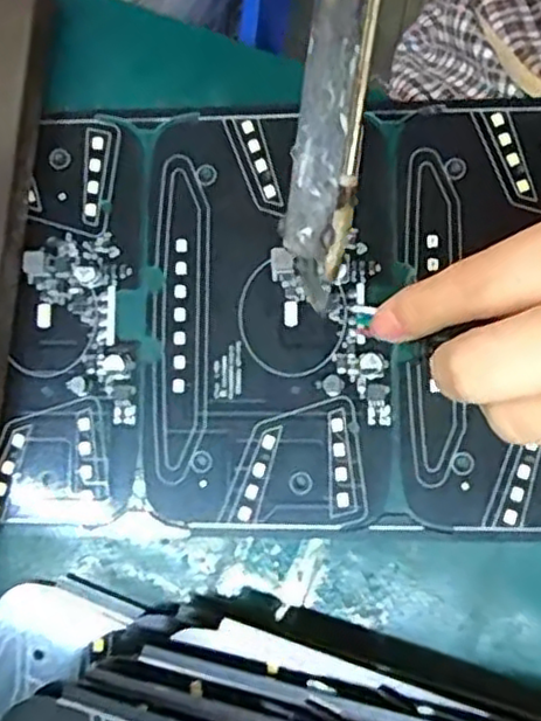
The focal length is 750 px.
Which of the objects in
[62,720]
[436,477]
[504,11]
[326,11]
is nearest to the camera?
[326,11]

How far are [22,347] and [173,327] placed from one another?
50 mm

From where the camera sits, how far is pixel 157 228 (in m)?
0.244

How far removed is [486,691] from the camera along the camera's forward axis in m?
0.219

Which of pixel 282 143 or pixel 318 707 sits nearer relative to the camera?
pixel 318 707

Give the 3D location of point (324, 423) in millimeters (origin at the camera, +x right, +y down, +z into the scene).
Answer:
(17, 19, 234)

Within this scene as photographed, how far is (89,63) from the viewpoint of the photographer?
25.2cm

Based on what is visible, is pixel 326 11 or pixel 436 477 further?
pixel 436 477

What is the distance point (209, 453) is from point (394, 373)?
2.48 inches

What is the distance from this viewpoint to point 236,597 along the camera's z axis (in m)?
0.236

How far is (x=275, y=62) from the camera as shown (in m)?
0.244

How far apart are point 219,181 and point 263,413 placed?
7.6cm

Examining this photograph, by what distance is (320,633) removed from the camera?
23.2cm

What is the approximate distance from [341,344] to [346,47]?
0.302ft

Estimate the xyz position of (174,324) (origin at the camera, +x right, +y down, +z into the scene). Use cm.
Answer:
(-3.1, -1.2, 24.1)

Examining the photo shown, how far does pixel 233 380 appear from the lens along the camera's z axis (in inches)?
9.39

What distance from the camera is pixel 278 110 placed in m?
0.241

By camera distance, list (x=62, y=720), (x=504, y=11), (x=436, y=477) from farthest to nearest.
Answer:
1. (x=504, y=11)
2. (x=436, y=477)
3. (x=62, y=720)

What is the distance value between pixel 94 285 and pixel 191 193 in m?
0.043

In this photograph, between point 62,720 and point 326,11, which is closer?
point 326,11

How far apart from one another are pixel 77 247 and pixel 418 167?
11.3cm

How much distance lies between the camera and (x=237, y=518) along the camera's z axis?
0.777 feet

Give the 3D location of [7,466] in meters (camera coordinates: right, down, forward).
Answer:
(-0.083, 0.033, 0.244)
